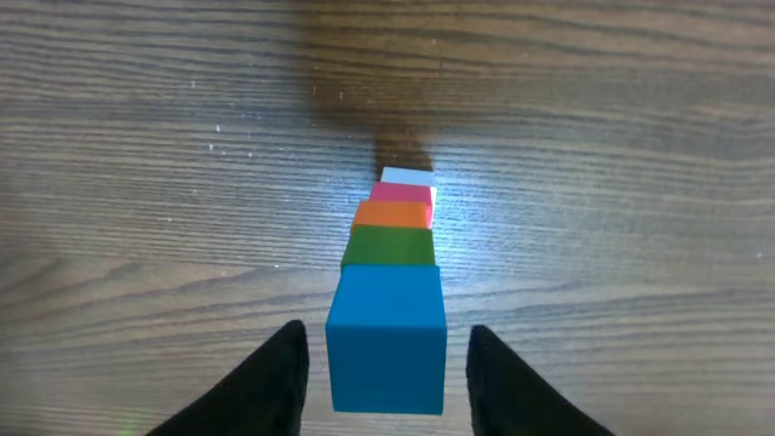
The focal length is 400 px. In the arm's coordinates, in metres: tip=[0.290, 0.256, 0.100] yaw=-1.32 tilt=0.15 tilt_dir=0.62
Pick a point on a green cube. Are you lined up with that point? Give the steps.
Green cube: pixel (388, 247)
Spot straight below the gripper: (387, 343)
Gap right in the picture ≈ -0.001 m
Gap up in the picture ≈ 0.016 m
Picture right, in the arm's axes = (cos(yaw), sin(yaw)) = (cos(-1.32), sin(-1.32)) = (0.248, -0.969)
Picture up, in the arm's axes = (-sin(yaw), cos(yaw)) = (0.969, 0.248)
Move = gap right × picture right + gap up × picture up = -0.001 × (0.248, -0.969) + 0.016 × (0.969, 0.248) = (0.015, 0.005) m
Goal = tip + move = (0.290, 0.256) + (0.015, 0.005) = (0.305, 0.261) m
Length of the move = √(0.015² + 0.005²) = 0.016 m
Lined up (within 0.02 m)? 0.016 < 0.02, so yes
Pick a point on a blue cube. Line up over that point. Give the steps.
Blue cube: pixel (388, 351)
Spot straight below the gripper: (387, 343)
Gap right in the picture ≈ 0.002 m
Gap up in the picture ≈ 0.007 m (as if seen from straight overhead; perspective puts the point's pixel below the landing spot)
Picture right, in the arm's axes = (cos(yaw), sin(yaw)) = (cos(-1.32), sin(-1.32)) = (0.248, -0.969)
Picture up, in the arm's axes = (-sin(yaw), cos(yaw)) = (0.969, 0.248)
Move = gap right × picture right + gap up × picture up = 0.002 × (0.248, -0.969) + 0.007 × (0.969, 0.248) = (0.007, 0.000) m
Goal = tip + move = (0.290, 0.256) + (0.007, 0.000) = (0.297, 0.256) m
Length of the move = √(0.007² + 0.000²) = 0.007 m
Lined up already (within 0.02 m)? 0.007 < 0.02, so yes
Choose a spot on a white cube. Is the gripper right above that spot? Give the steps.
White cube: pixel (407, 178)
Spot straight below the gripper: (387, 343)
Gap right in the picture ≈ 0.003 m
Gap up in the picture ≈ 0.016 m
Picture right, in the arm's axes = (cos(yaw), sin(yaw)) = (cos(-1.32), sin(-1.32)) = (0.248, -0.969)
Picture up, in the arm's axes = (-sin(yaw), cos(yaw)) = (0.969, 0.248)
Move = gap right × picture right + gap up × picture up = 0.003 × (0.248, -0.969) + 0.016 × (0.969, 0.248) = (0.016, 0.001) m
Goal = tip + move = (0.290, 0.256) + (0.016, 0.001) = (0.306, 0.257) m
Length of the move = √(0.016² + 0.001²) = 0.016 m
Lined up (within 0.02 m)? 0.016 < 0.02, so yes
